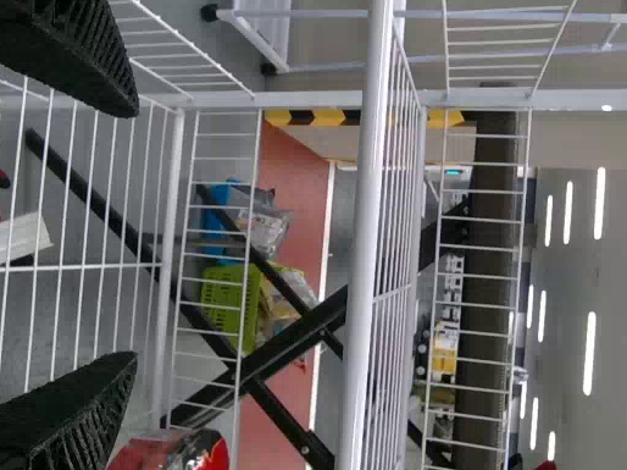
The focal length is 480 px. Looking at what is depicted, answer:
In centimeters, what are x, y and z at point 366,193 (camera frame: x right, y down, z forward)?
(2.4, -1.9, 22.0)

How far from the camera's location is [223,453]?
45.1 centimetres

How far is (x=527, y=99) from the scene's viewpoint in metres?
0.43

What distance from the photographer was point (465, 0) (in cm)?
145.3

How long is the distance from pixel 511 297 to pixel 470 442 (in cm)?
13.9

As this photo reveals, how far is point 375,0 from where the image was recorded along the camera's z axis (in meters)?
0.22

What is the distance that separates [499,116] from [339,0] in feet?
4.30

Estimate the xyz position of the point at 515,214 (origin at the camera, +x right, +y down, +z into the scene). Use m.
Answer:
(0.185, -0.019, 0.432)

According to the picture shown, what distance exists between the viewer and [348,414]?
0.22 m

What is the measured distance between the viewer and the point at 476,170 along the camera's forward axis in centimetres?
45.2

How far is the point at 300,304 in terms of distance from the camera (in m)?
1.08

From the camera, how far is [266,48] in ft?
4.60

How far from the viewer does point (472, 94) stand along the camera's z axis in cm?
44.5

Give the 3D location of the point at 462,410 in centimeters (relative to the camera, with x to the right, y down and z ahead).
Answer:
(13.8, 16.2, 43.7)
